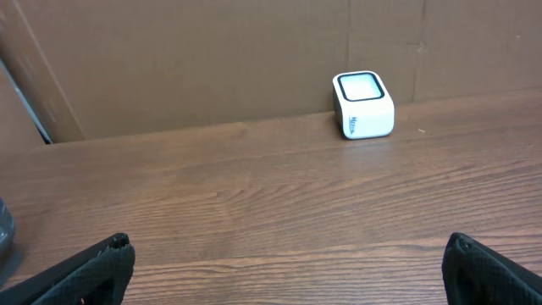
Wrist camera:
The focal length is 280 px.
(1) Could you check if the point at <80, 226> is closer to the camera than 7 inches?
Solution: No
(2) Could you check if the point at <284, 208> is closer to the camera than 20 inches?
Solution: Yes
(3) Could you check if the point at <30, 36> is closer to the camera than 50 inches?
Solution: Yes
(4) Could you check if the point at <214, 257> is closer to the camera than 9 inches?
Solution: No
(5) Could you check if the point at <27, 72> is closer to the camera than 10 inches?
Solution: No
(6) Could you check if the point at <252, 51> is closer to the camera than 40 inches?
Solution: Yes
